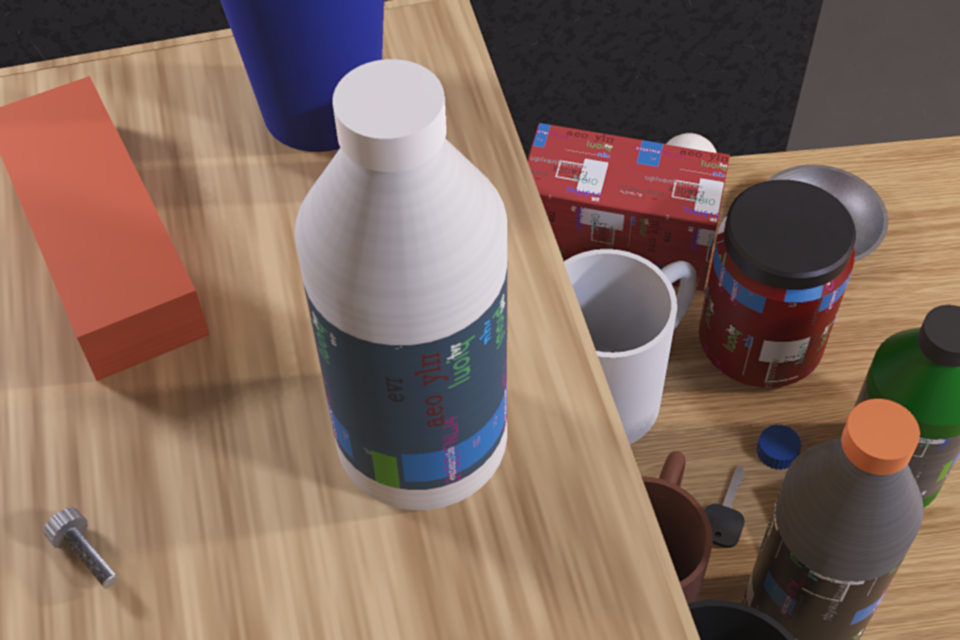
Question: Is the bottle at (407, 294) further away from the camera than the box at (629, 196)? Write 1 for yes and 0 for no.
Answer: 0

Question: Need the closer of the bolt at (72, 535) and the cap at (778, 446) to the camera.
Answer: bolt

Question: From where this photo was taken, how far away is the spot at pixel (13, 61)? (Unit: cm) A rough figure will do. Digits only.
Answer: 121

Question: I need to know if the spot at pixel (516, 281) is closer than 30 centimeters to the camera. Write 1 for yes and 0 for no.
Answer: 0

Question: distance from the box at (629, 196) to the spot at pixel (899, 560)? (Unit: cm) A rough figure will do. Digits only.
Answer: 30

